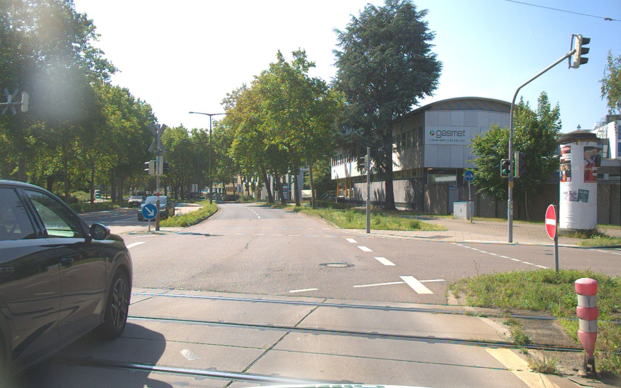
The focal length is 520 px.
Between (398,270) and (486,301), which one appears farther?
(398,270)

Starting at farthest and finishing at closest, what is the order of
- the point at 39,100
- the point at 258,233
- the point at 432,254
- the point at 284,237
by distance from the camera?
1. the point at 39,100
2. the point at 258,233
3. the point at 284,237
4. the point at 432,254

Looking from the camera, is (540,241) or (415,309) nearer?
(415,309)

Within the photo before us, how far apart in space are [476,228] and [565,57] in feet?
37.3

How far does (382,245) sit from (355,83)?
100ft

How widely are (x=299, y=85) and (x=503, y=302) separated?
115 feet

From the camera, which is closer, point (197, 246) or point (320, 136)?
point (197, 246)

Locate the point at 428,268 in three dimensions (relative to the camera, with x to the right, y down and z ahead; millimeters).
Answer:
(2358, 1546, 10961)

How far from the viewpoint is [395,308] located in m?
7.17

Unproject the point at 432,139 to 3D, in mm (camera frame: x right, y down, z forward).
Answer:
(10095, -4254, 45040)

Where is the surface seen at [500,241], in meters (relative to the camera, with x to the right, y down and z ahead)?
(6.38, 1.65, 18.05)

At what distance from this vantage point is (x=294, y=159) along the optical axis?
178 ft

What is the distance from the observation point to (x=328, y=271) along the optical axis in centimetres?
1027

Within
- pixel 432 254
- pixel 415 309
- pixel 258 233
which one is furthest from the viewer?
pixel 258 233

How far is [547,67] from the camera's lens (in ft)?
52.3

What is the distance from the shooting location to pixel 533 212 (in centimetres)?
3524

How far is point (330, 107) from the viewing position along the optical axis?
139ft

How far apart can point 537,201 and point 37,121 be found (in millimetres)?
38300

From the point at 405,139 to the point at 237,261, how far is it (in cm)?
3451

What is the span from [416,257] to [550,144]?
23.7m

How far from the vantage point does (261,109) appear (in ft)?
169

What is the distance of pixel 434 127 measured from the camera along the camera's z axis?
148ft

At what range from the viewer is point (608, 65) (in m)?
26.2
